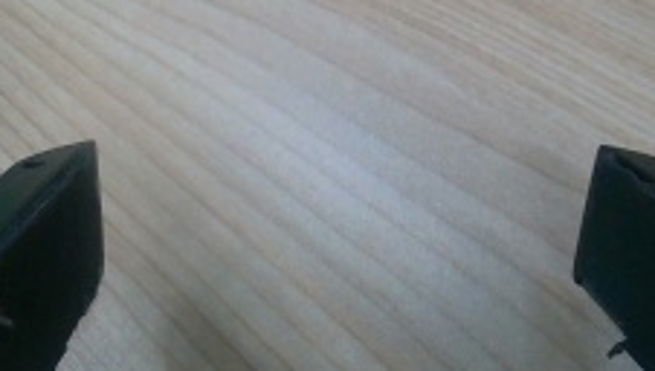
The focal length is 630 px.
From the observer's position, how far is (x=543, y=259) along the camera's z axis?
11.8cm

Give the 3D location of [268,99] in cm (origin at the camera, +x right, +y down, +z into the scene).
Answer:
(-1.3, -1.9, 13.7)

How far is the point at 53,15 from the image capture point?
0.152 m

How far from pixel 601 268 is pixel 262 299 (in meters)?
0.057

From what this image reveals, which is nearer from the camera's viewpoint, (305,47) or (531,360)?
(531,360)

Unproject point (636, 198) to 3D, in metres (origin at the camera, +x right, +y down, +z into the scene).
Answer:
(0.041, 0.002, 0.087)

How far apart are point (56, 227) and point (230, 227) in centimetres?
5.8

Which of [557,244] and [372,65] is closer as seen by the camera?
[557,244]

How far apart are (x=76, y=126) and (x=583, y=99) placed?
0.109 metres

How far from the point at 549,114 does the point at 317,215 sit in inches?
2.06

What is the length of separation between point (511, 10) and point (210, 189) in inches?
3.14

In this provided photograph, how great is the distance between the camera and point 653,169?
0.287 ft

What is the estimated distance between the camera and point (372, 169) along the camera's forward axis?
0.420ft

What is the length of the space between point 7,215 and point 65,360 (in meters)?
0.063

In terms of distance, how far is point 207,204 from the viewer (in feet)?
0.413

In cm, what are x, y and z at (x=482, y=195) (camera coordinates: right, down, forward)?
(3.0, 0.2, 12.4)

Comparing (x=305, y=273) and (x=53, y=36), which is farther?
(x=53, y=36)

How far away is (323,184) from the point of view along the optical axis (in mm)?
127

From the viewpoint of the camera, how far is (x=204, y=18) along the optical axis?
0.149m

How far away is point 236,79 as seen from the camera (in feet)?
0.460

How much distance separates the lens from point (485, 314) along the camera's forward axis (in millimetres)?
114
